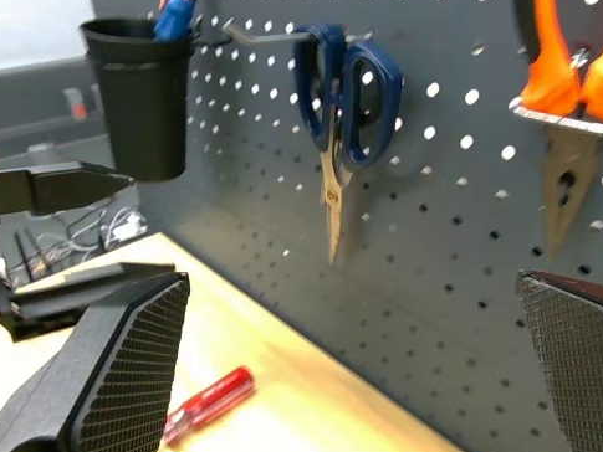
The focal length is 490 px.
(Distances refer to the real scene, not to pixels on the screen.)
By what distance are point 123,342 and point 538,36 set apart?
0.183 m

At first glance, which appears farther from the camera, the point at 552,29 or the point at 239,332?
the point at 239,332

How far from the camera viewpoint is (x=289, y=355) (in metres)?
0.442

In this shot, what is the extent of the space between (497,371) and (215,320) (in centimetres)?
28.6

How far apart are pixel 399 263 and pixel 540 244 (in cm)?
10.1

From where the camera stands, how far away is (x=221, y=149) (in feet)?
1.504

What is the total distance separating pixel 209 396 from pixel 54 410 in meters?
0.356

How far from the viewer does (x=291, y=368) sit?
1.411 feet

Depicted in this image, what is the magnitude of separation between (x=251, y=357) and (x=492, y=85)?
31.2 cm

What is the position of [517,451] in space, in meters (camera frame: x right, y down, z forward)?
(0.139, 0.145, 0.307)

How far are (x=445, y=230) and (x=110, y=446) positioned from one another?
251 millimetres

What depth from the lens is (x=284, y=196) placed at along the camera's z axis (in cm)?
40.8

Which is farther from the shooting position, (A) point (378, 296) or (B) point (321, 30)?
(A) point (378, 296)

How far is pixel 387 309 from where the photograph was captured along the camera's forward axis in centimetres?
35.7

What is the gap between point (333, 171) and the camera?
33.1 cm

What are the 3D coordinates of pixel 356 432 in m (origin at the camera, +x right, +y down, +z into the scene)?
(0.041, 0.157, 0.366)

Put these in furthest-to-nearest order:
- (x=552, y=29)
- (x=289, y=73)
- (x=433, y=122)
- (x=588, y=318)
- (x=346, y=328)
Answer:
(x=346, y=328) > (x=289, y=73) > (x=433, y=122) > (x=552, y=29) > (x=588, y=318)

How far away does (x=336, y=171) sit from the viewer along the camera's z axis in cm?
33.3

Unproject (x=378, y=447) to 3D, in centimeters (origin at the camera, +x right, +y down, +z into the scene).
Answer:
(5.6, 16.3, 35.3)

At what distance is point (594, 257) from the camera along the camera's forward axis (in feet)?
0.747

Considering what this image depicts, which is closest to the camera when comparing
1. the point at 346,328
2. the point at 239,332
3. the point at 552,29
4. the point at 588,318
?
the point at 588,318

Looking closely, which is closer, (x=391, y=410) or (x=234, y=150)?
(x=391, y=410)

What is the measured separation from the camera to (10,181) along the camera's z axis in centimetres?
25.7
